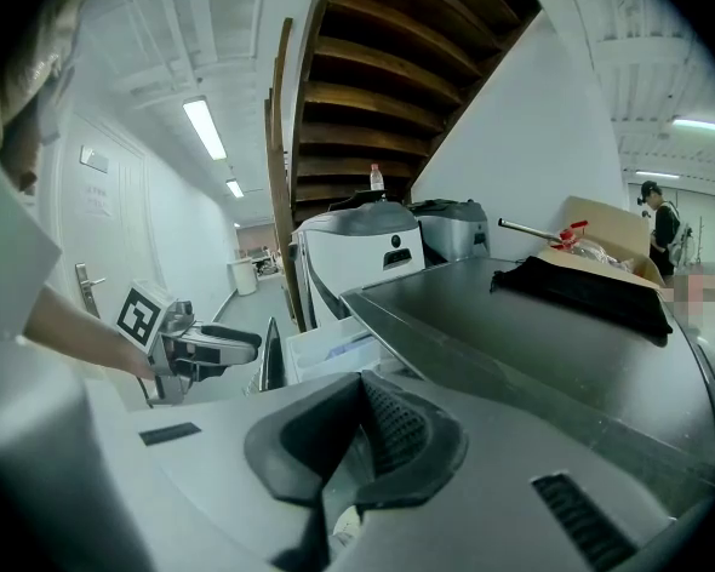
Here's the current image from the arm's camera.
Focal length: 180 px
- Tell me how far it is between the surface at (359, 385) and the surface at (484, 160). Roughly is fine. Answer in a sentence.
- The real-world distance between the surface at (359, 385) and the surface at (484, 160) is approximately 167 cm.
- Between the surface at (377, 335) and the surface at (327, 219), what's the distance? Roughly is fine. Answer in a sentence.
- A string stretched from the surface at (377, 335) to the surface at (327, 219) would measure 57 cm.
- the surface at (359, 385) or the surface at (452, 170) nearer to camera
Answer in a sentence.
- Measured from the camera, the closer of the surface at (359, 385) and the surface at (452, 170) is the surface at (359, 385).
